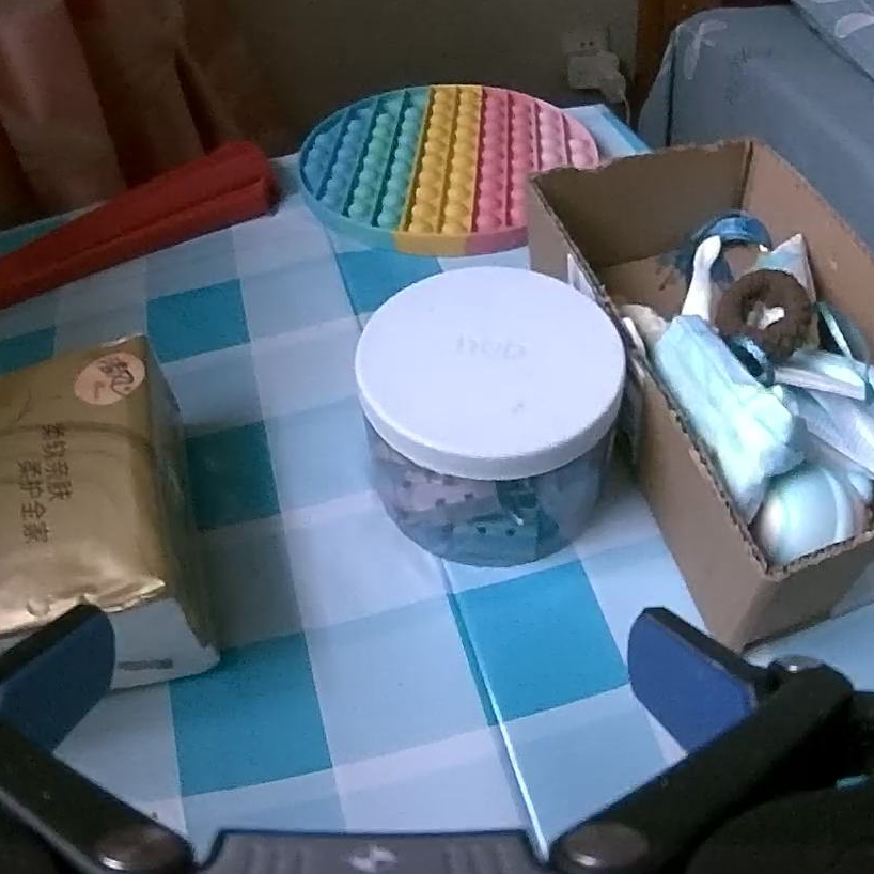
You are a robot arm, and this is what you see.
(1) If the robot finishes with the white lid and moves on to the gold tissue pack, is its sideways motion in the image to the left or right?
Solution: left
(2) The brown hair scrunchie is not as close as the gold tissue pack to which side edge of the photo, left or right?
Solution: left
(3) Compared with the right side of the image, does the left side show more or less of the brown hair scrunchie?
Solution: less
